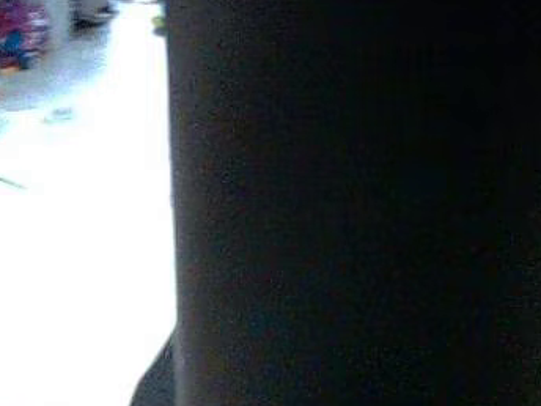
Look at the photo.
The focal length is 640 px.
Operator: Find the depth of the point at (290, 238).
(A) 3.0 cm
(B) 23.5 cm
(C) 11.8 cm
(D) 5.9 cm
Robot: (D) 5.9 cm
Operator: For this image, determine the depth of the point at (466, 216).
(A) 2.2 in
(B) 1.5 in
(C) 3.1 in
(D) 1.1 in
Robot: (A) 2.2 in
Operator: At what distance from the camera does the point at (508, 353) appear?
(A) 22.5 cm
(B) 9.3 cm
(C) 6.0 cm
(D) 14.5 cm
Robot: (C) 6.0 cm
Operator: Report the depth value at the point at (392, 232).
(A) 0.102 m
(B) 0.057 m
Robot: (B) 0.057 m
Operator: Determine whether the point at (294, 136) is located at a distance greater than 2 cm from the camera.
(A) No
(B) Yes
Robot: (B) Yes
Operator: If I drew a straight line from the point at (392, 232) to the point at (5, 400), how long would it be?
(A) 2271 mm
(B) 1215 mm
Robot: (B) 1215 mm
